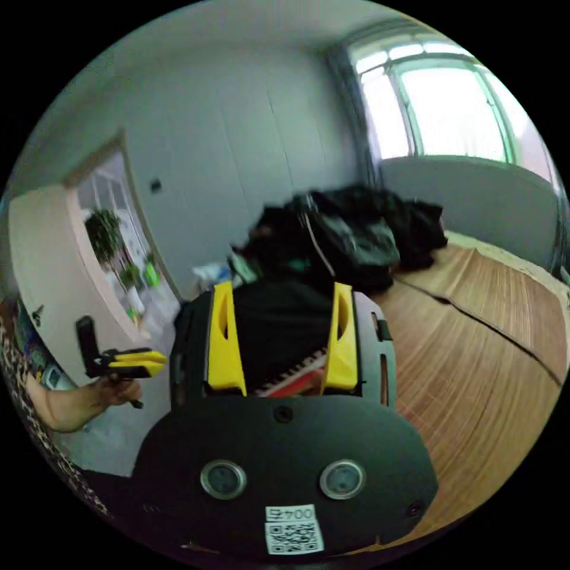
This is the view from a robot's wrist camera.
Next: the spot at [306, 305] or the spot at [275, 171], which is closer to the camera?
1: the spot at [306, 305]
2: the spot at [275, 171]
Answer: 1
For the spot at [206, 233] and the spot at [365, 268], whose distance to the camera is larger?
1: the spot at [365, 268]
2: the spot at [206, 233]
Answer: 2
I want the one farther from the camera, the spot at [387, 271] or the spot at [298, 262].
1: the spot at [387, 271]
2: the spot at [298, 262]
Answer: 2
